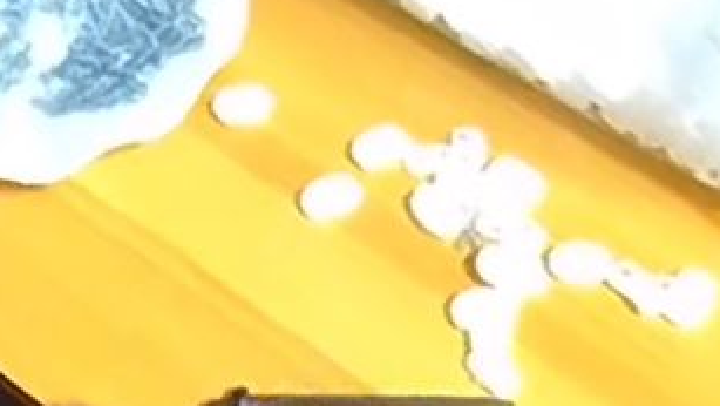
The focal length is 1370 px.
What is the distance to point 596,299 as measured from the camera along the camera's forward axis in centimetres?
50.1

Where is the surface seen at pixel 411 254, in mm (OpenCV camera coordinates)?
(19, 19, 510)

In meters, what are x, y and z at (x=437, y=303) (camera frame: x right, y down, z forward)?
(0.028, 0.037, 0.499)

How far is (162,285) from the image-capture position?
504 millimetres

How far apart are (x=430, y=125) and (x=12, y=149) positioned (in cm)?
16.2

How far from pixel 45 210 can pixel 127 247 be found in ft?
0.113

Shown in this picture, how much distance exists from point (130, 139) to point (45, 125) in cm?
3.6

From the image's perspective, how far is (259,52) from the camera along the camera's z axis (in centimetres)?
55.0

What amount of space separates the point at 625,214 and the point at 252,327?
0.149m

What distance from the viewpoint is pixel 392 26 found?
1.874 feet

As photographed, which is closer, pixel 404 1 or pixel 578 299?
pixel 578 299

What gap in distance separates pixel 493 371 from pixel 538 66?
126mm

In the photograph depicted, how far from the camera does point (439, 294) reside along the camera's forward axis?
50.1cm

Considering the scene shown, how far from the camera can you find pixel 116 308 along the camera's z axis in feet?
1.647

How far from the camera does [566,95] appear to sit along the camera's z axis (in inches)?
20.93

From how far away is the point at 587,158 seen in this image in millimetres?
540

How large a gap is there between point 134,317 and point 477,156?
146mm

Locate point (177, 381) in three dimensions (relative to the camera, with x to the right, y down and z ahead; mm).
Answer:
(-66, 64, 490)

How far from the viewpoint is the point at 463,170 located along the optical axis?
530 millimetres

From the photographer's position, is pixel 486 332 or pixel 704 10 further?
pixel 704 10
